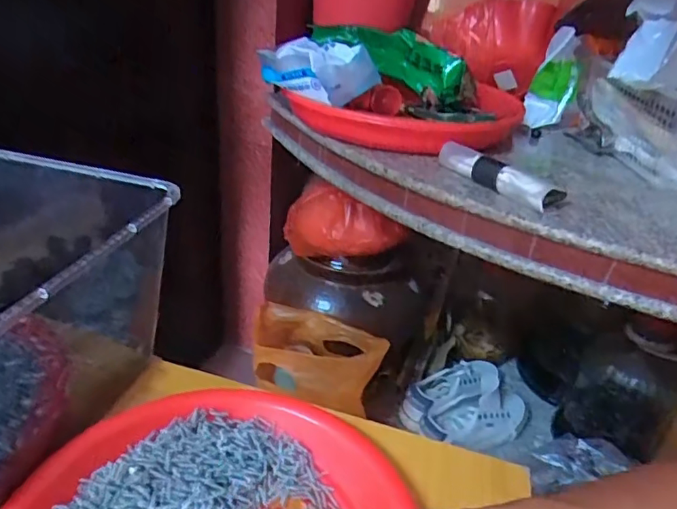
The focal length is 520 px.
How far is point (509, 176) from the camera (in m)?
0.57
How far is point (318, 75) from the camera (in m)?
0.64
